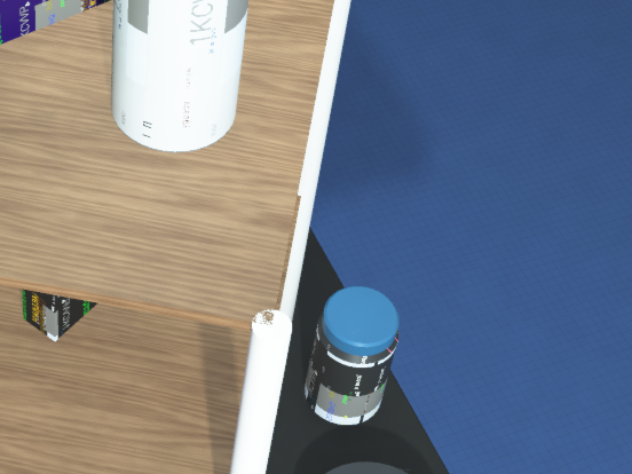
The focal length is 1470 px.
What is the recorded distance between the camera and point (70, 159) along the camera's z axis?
0.75 meters

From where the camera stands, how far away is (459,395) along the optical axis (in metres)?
2.02

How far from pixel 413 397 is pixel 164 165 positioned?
1300mm

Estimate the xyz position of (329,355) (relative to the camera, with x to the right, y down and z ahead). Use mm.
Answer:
(10, 88, 1099)

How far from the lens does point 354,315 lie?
1096 millimetres

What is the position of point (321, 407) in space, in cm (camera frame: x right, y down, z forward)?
(0.4, 13.2, 114.7)

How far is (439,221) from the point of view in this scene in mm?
2227

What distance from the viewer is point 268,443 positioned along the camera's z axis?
0.76m

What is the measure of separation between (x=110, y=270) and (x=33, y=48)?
0.527ft

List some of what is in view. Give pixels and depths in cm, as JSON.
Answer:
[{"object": "can", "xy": [179, 20], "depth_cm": 68.7}, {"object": "jar", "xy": [352, 355], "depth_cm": 109.1}]

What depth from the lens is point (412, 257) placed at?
7.136 ft

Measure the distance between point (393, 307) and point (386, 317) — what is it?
12mm

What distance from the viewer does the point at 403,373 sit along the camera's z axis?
2036mm

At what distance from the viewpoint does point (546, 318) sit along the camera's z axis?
6.990ft

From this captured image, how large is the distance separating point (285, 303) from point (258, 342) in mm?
426
